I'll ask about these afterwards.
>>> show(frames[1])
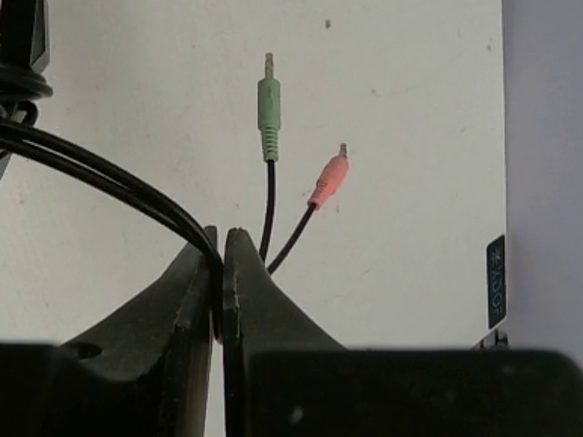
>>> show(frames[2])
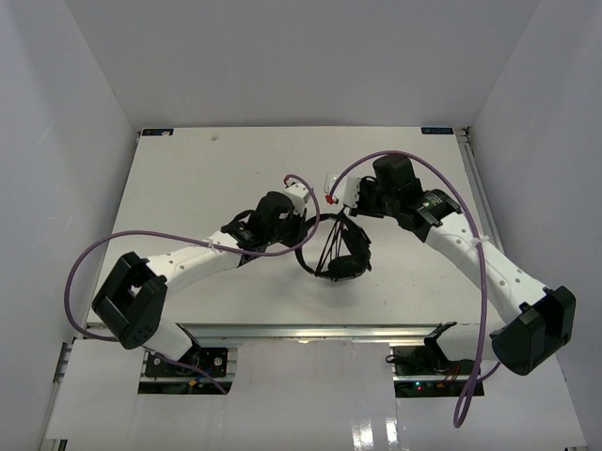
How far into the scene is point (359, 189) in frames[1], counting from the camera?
49.4 cm
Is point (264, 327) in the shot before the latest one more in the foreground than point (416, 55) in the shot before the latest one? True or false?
true
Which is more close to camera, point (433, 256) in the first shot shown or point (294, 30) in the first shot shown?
point (294, 30) in the first shot shown
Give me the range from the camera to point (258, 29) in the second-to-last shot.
39.0 cm
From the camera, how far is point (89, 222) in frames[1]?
35.0 cm
